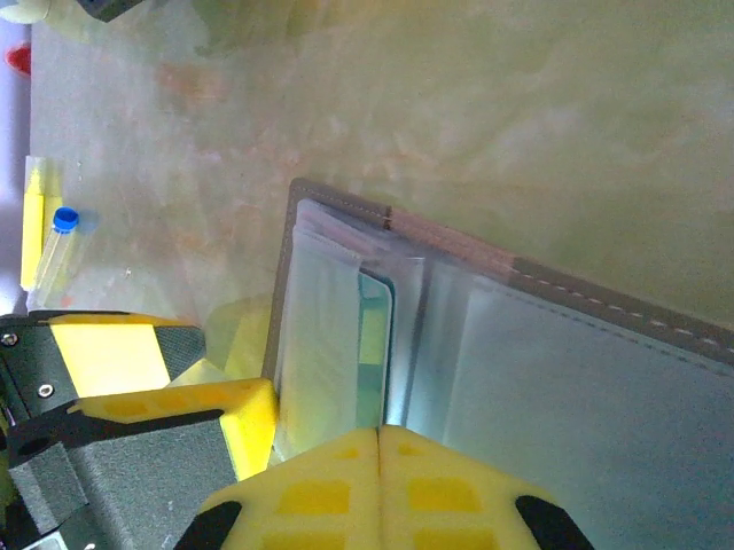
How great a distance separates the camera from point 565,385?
0.099 metres

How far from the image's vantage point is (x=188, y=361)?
8.43 inches

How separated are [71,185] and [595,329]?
0.407 m

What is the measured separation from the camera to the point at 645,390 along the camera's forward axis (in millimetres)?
87

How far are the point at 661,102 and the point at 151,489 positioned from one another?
148 millimetres

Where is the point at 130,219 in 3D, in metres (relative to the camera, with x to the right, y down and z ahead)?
(-0.150, -0.035, 0.277)

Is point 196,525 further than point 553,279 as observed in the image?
No

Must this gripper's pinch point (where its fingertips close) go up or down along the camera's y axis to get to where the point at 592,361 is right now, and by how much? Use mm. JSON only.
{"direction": "up", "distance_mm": 18}

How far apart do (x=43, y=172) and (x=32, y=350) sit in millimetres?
329

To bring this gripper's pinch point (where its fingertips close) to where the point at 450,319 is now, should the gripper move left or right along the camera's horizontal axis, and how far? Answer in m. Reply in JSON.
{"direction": "right", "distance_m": 0.020}

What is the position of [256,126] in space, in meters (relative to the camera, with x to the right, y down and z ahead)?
(-0.046, -0.061, 0.181)

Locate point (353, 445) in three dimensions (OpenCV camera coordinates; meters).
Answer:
(-0.003, 0.031, 0.081)

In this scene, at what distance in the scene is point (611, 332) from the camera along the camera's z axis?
92 mm

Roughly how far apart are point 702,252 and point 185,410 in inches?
5.14

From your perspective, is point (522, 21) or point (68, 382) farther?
point (68, 382)

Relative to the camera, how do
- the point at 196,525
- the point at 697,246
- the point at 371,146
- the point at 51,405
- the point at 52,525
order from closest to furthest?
the point at 196,525
the point at 697,246
the point at 52,525
the point at 371,146
the point at 51,405

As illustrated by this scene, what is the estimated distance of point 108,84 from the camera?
0.300m

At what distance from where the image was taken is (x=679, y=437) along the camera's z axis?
82 mm

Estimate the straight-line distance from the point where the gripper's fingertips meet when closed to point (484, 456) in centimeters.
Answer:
3.6

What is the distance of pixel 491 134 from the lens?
111 mm

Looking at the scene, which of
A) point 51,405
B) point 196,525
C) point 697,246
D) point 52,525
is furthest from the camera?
point 51,405

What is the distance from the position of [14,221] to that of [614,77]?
678 millimetres

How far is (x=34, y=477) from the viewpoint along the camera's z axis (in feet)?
0.333

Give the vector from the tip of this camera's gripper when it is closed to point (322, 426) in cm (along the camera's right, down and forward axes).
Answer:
(-1.7, 1.4, 5.5)

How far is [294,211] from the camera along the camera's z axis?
0.542ft

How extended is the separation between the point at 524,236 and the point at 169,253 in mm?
198
